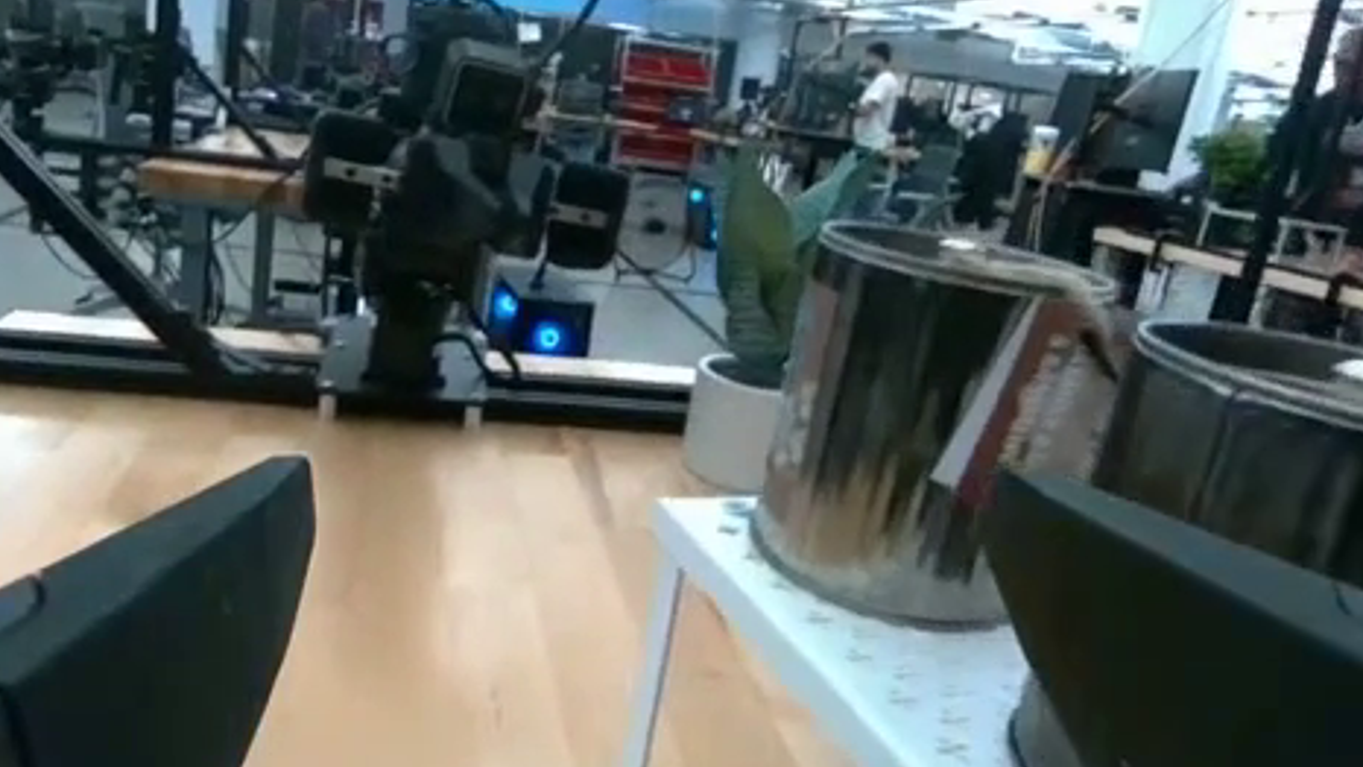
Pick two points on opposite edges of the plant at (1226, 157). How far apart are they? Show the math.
True size: about 27.3 cm
Opposite edges: (1226, 130), (1226, 203)
Size in the image = 203 - 130 = 73 px
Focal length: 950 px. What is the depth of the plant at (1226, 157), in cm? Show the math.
Depth = focal length * true size / size in the image = 950 * 27.3 / 73 = 355.3 cm
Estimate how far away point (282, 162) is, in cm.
199.6
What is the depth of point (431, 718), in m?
0.390
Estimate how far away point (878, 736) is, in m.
0.197
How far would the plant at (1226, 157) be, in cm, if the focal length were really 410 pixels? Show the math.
Depth = focal length * true size / size in the image = 410 * 27.3 / 73 = 153.3 cm
